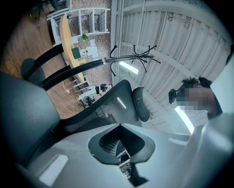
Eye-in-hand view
am i right that the headrest @ <141, 103> is further from camera than pixel <120, 69>
No.
camera to pixel <104, 68> distance pls
About 2871 millimetres.
Which would the camera see as farther away: the black coat stand @ <126, 58> or pixel <81, 79>?
Pixel <81, 79>.
What distance separates the headrest @ <141, 103> from the black coat stand @ <126, 58>?
About 426 millimetres.
